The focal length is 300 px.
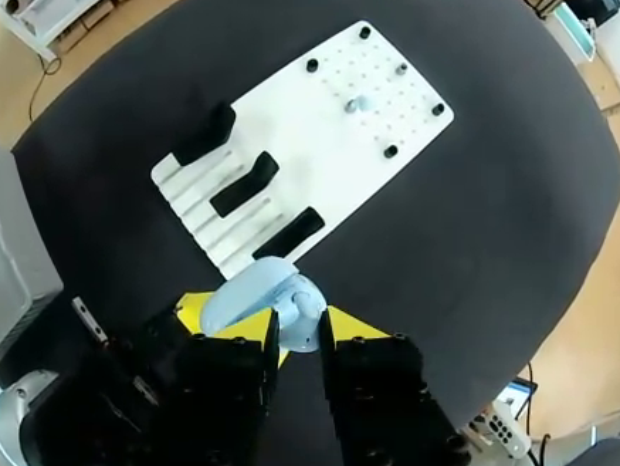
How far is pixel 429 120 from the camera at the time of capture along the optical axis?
29.0 cm

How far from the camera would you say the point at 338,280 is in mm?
287

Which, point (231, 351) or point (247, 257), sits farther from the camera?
point (247, 257)

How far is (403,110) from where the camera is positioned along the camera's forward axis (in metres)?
0.29

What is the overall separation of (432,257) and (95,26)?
5.707ft

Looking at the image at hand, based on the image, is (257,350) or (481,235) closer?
(257,350)

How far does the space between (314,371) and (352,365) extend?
23.1cm

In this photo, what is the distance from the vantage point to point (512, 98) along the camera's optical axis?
0.31 metres

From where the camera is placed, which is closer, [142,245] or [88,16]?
[142,245]

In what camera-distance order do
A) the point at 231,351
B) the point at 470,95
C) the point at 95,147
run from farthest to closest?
the point at 470,95 → the point at 95,147 → the point at 231,351

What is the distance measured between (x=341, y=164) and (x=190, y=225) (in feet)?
0.51

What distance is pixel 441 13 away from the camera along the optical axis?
300 mm

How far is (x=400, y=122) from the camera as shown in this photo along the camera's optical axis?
28.7cm

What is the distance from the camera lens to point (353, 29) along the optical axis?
0.28m

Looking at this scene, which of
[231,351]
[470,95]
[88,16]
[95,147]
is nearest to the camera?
[231,351]

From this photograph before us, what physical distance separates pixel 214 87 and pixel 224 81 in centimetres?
1.2

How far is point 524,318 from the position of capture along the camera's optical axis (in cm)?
30.9

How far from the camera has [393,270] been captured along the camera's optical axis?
0.29 m

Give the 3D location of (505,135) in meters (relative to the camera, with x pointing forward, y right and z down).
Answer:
(0.305, 0.247, -0.116)

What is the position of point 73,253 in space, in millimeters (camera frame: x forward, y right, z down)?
(264, -270, 32)

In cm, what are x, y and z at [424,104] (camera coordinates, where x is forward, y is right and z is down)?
(28.9, 12.6, -13.8)

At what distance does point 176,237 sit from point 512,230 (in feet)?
1.24

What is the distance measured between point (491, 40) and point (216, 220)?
0.44 metres
